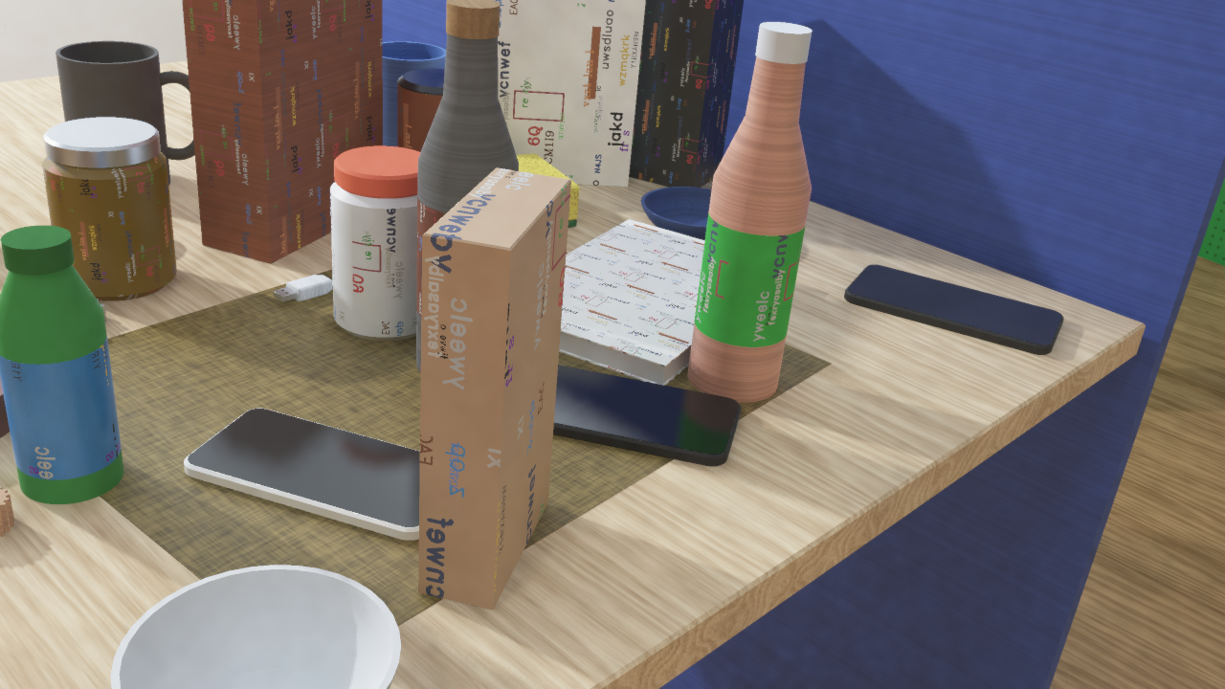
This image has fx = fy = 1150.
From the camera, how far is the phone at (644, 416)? 69.5 centimeters
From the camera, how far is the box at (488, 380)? 48.5 centimeters
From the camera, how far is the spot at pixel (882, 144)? 105.1 centimeters
